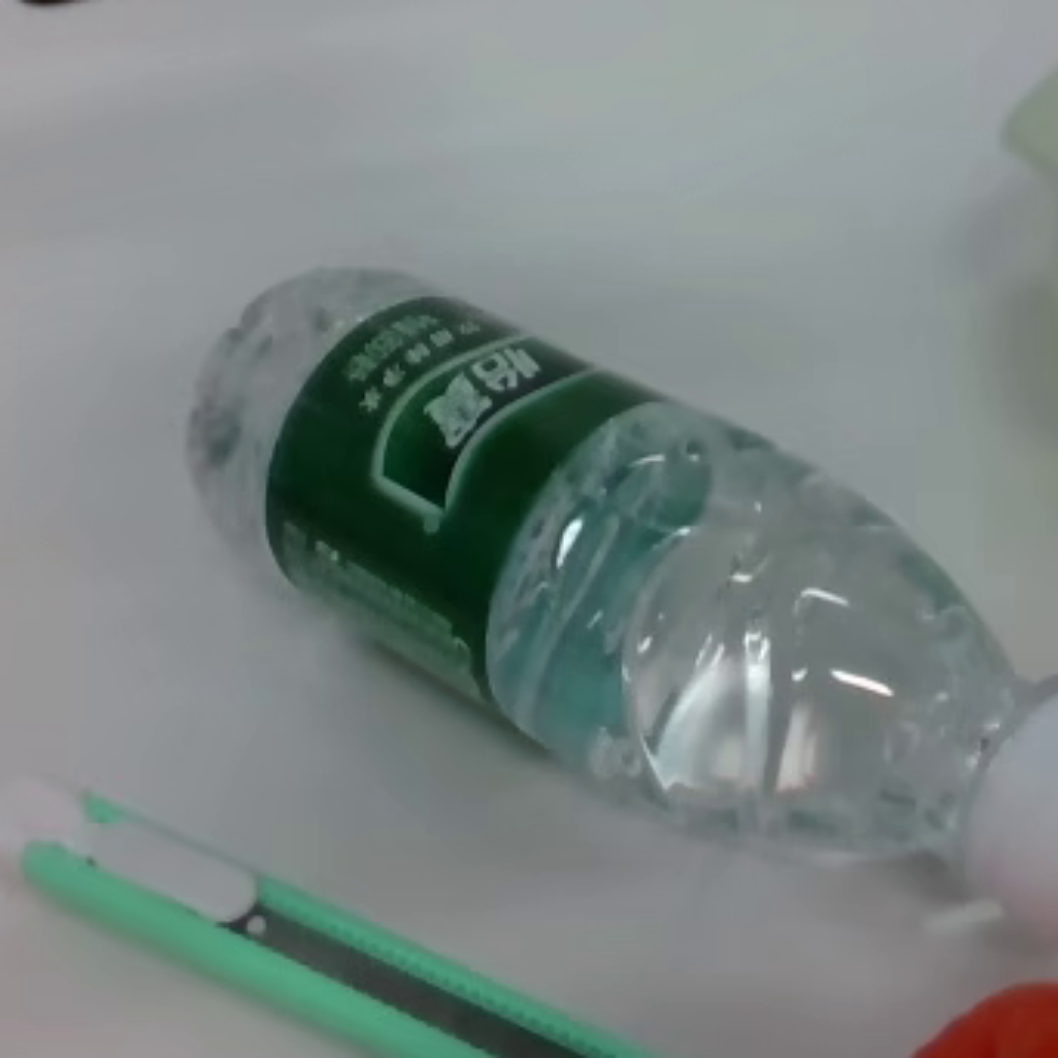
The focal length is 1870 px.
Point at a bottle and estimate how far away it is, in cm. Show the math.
Pixel: (713, 632)
Endpoints: (597, 781), (765, 443)
Size in pixels = sqrt((765 - 597)^2 + (781 - 443)^2) = 377 px
True size ≈ 5.9 cm
Depth = focal length * true size / size in pixels = 1870 * 5.9 / 377 = 29.3 cm
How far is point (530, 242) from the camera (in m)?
0.466
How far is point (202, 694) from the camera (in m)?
0.332
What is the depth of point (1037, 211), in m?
0.470
